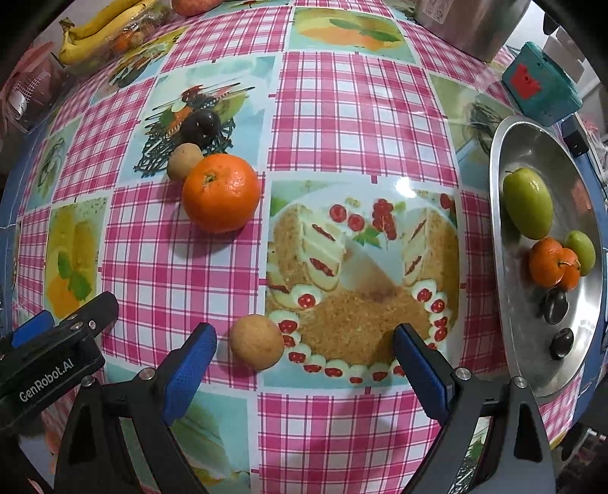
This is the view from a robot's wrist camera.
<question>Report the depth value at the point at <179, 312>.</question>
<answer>Roughly 119 mm from the viewpoint.</answer>
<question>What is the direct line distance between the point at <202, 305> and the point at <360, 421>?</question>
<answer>Around 113 mm.</answer>
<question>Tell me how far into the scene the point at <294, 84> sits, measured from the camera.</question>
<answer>I'd say 131 mm.</answer>
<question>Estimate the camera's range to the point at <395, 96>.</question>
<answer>Close to 129 mm.</answer>
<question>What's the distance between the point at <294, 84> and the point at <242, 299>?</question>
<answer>Just about 149 mm.</answer>
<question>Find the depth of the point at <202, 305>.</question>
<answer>Roughly 119 mm.</answer>
